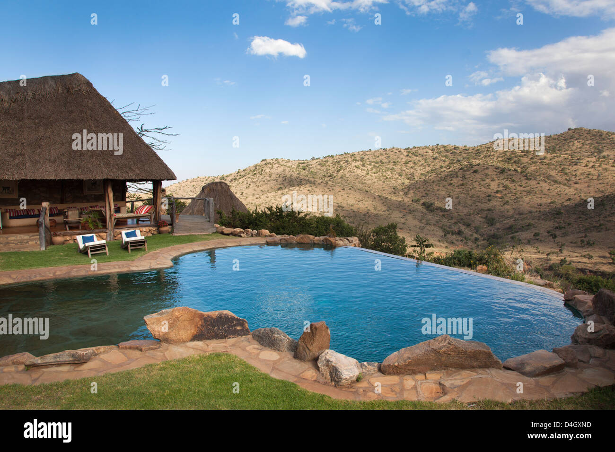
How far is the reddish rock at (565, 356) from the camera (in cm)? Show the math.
Edge pixels: (557, 347), (575, 367)
Physical size ≈ 37.4 cm
Apparent size = √((575 - 557)² + (367 - 347)²) = 27 px
Focal length ≈ 350 px
Distance from the camera = focal length · physical size / apparent size = 350 · 37.4 / 27 = 484.8 cm
